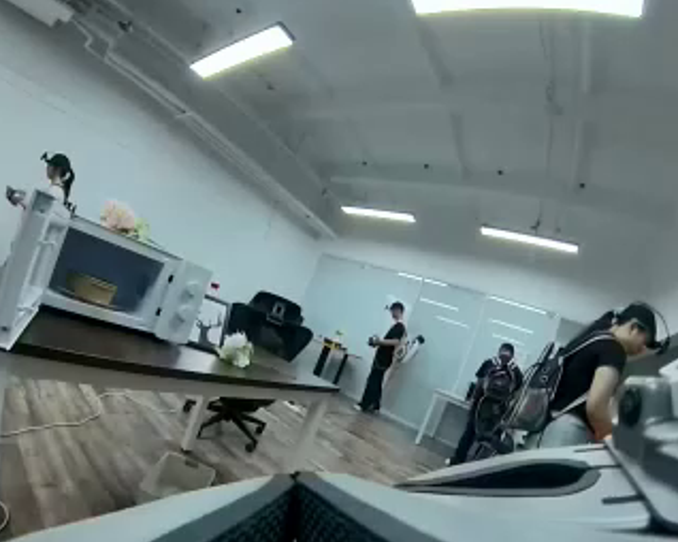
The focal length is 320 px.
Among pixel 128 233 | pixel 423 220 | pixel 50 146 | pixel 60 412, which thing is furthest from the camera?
pixel 423 220

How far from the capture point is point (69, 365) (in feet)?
1.538

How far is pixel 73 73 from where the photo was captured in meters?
2.577

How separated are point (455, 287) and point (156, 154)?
4.634 meters

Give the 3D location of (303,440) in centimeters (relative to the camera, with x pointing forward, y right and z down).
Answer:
(121.7, -13.7, 70.5)

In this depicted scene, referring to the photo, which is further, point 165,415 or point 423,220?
point 423,220

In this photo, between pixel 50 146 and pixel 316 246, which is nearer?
pixel 50 146

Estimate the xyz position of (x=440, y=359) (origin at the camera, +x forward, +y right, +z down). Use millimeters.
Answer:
(4689, 1550, 1308)

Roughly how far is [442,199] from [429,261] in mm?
1013

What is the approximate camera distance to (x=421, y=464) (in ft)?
10.257

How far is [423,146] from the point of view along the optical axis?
169.19 inches

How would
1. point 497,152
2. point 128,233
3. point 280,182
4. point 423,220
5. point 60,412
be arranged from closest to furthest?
point 128,233, point 60,412, point 497,152, point 280,182, point 423,220

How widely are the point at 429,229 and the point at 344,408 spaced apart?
3273mm

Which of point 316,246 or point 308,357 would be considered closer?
point 308,357

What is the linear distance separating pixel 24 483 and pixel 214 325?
105.3cm

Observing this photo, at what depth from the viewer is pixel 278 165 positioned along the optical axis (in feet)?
15.455

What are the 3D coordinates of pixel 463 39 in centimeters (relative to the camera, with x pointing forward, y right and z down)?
(266.1, 117.5, -214.7)

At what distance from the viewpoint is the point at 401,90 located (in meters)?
3.519

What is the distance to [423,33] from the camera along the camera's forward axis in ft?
8.979

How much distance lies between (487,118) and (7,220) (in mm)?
5085

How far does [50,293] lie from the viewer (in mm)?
621

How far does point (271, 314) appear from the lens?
175.5 centimetres

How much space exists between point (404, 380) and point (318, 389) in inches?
156.58
